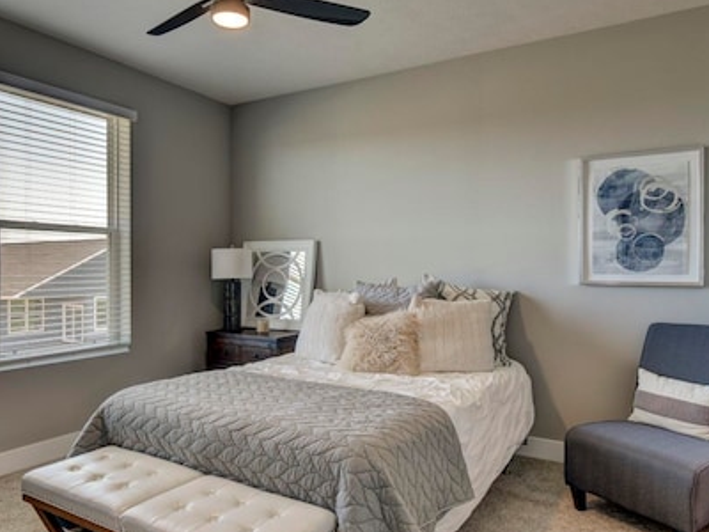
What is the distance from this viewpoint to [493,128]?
3.69 m

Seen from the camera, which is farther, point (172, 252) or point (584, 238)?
point (172, 252)

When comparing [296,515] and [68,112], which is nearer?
[296,515]

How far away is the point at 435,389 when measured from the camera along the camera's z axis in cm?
274

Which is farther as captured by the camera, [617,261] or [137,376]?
[137,376]

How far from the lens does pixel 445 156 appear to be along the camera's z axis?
3.87m

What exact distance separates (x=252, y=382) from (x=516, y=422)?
61.3 inches

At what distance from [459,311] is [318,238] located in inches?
62.2

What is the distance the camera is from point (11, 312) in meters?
3.24

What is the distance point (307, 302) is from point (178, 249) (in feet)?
3.72

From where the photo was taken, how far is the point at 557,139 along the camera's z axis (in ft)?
11.5

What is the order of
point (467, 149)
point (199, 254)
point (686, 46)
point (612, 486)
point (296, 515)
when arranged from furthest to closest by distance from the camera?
point (199, 254) → point (467, 149) → point (686, 46) → point (612, 486) → point (296, 515)

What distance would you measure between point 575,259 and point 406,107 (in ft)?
5.36

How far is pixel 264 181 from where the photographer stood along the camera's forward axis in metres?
4.70

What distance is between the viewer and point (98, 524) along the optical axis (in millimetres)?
1831

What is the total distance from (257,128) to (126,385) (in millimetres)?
2402

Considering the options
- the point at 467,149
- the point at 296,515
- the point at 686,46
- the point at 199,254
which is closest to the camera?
the point at 296,515

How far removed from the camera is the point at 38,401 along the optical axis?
336 centimetres

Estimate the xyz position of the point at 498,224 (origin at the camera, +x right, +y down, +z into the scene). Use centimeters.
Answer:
(98, -28, 368)

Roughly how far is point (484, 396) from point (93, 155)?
10.0 feet

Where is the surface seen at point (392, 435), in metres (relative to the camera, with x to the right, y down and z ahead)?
(0.14, 0.64, 2.04)

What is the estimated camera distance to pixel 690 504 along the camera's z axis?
2.31 meters

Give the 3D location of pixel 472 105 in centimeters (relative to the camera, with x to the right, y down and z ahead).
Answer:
(82, -112, 376)
